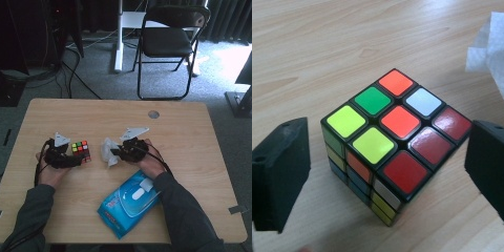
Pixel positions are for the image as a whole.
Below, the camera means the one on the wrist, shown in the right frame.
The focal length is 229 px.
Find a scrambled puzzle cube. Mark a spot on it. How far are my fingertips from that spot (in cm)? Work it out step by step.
Where the fingertips would meet: at (386, 141), depth ≈ 11.4 cm
Scrambled puzzle cube: at (392, 143), depth ≈ 10.4 cm
Ahead = object depth - fingertip depth = 10.4 - 11.4 = -1.0 cm
Right of the fingertips ≈ 0.2 cm
Down from the fingertips ≈ 0.0 cm
Total distance = √(ahead² + right² + down²) = √((-1.0)² + 0.2² + 0.0²) = 1.0 cm
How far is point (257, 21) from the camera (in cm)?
24.7
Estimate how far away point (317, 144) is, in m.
0.166
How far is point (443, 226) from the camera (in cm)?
13.9
